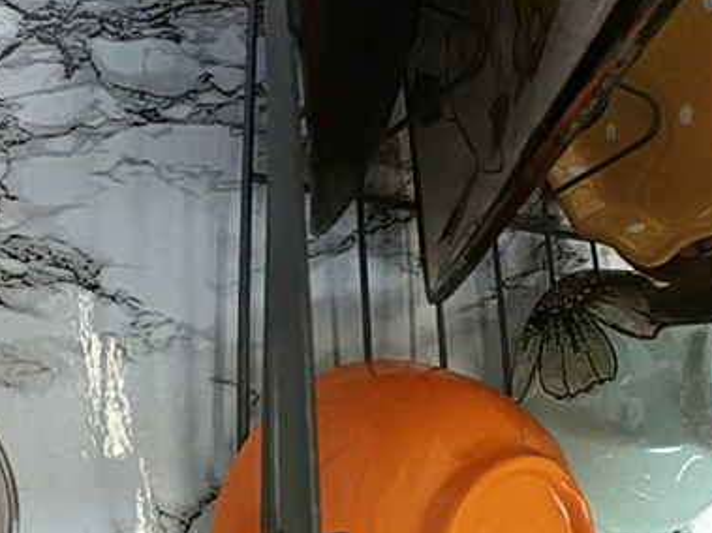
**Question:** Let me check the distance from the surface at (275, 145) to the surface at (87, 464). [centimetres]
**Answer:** Approximately 12 centimetres

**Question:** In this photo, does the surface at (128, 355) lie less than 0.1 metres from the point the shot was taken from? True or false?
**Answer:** False

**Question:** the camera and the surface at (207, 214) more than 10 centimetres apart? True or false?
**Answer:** True

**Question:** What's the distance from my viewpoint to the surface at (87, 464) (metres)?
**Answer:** Approximately 0.17 metres

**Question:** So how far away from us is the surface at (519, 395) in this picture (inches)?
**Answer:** Approximately 9 inches

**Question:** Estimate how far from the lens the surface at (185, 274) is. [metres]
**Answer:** Approximately 0.19 metres

